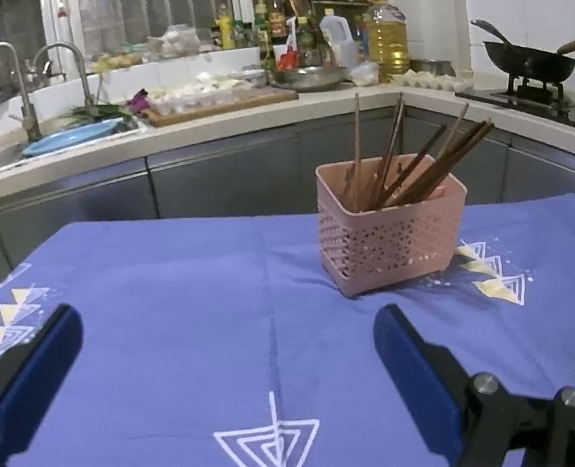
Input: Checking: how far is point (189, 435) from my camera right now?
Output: about 24.7 centimeters
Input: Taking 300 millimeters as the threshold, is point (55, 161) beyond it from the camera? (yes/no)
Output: yes
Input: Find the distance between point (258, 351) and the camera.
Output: about 32.6 centimeters
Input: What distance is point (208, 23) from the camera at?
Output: about 132.3 centimeters
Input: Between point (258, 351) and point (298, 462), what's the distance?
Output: about 12.1 centimeters
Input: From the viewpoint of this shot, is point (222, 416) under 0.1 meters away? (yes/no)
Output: no
